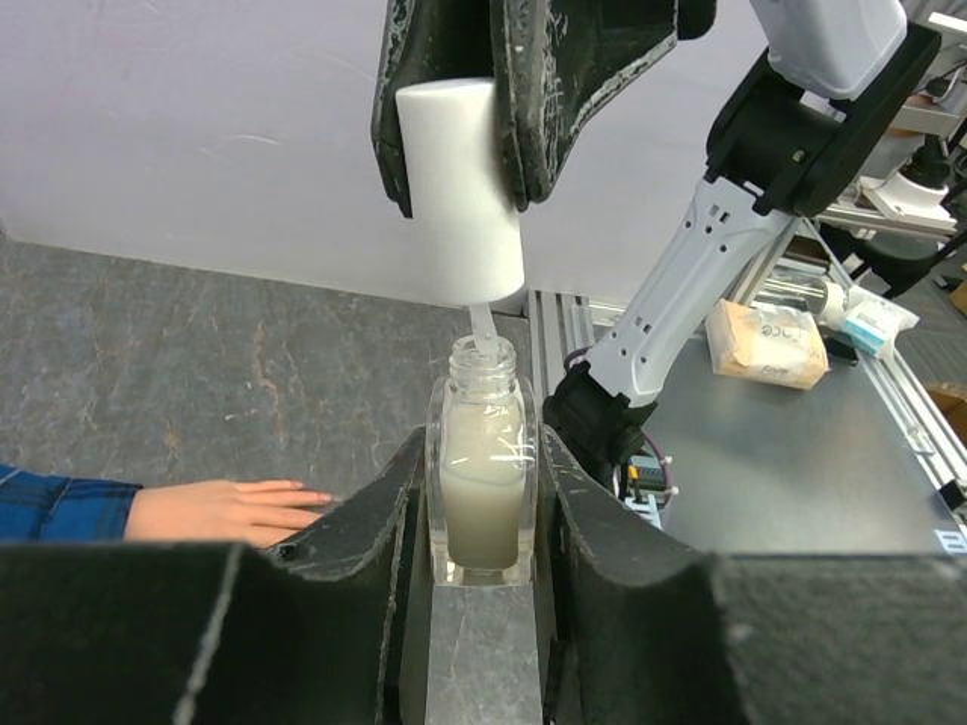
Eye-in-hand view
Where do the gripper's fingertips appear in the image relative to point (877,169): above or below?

Below.

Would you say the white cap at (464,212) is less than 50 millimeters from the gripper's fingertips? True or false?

False.

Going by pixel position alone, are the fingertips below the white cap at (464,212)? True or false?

True.

